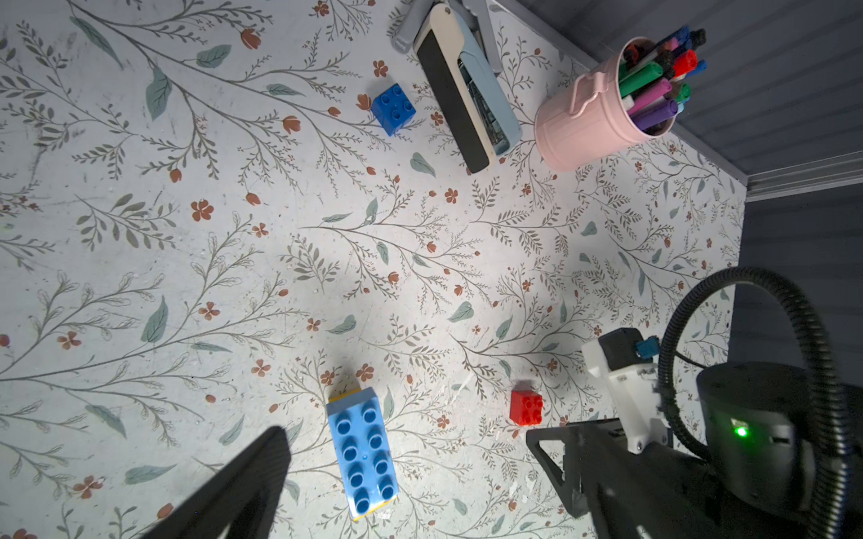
Question: Reading the image line by line, starting at the top like a page of text, which of the grey stapler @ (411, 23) or the blue block @ (355, 418) comes later?
1: the grey stapler
2: the blue block
Answer: 2: the blue block

Question: With +z pointing forward from the camera, does the blue block @ (355, 418) have the lesser z coordinate compared with the grey stapler?
1: no
2: yes
Answer: 2: yes

Question: If this image were a map with north pointing down, which of the blue block @ (355, 418) or the grey stapler would lie further north?
1: the grey stapler
2: the blue block
Answer: 2: the blue block

Question: Should the photographer's focus distance for the blue block @ (355, 418) be set farther or nearer compared with that for the grey stapler?
1: farther
2: nearer
Answer: 2: nearer

